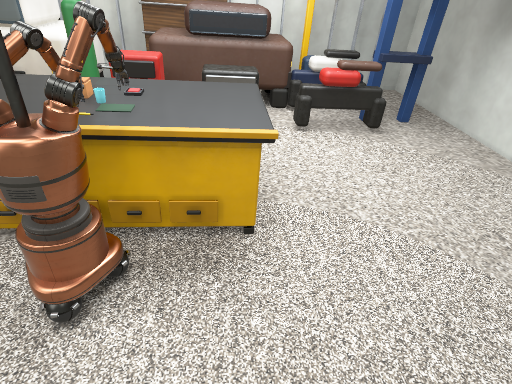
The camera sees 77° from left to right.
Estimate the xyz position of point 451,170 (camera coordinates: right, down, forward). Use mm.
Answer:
(2183, -240, 3584)

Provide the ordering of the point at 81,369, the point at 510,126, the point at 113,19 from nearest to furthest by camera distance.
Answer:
the point at 81,369, the point at 510,126, the point at 113,19

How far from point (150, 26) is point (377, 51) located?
135.18 inches

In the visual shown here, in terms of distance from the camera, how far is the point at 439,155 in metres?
3.907

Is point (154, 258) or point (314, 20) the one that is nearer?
point (154, 258)

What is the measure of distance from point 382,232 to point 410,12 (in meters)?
5.051

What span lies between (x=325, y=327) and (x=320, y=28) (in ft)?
17.832

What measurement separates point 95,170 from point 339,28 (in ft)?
17.363

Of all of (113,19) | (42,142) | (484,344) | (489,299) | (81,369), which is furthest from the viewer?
(113,19)

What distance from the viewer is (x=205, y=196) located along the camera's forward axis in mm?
2233

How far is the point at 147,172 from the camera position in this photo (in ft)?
6.855

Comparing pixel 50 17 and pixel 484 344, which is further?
pixel 50 17

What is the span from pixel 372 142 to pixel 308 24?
2.378 metres

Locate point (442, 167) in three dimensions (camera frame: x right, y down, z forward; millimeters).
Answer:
(2111, -277, 3633)

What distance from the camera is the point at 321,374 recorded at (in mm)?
1588

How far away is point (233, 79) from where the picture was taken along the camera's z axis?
13.487 ft

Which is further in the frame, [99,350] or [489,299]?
[489,299]

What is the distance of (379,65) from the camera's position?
3965 millimetres

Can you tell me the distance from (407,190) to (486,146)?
200.1 cm

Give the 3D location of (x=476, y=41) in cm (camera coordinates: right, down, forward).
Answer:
(304.2, -207.6, 442.8)

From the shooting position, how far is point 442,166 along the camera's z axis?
11.992ft

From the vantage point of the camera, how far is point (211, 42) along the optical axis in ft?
14.538

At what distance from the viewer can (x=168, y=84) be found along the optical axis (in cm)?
268.7
